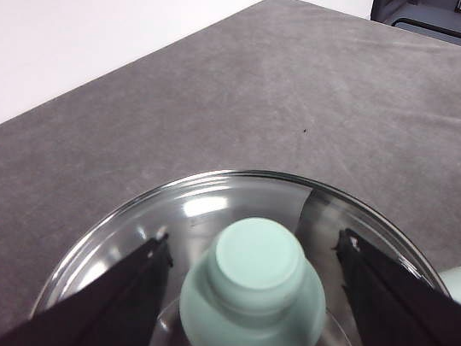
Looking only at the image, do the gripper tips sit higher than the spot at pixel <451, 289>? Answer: Yes.
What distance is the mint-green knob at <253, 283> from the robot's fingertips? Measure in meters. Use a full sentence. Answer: Distance from the claw tips to the mint-green knob at <253, 283> is estimated at 0.014 m.
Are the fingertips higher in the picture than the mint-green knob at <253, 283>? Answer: Yes.
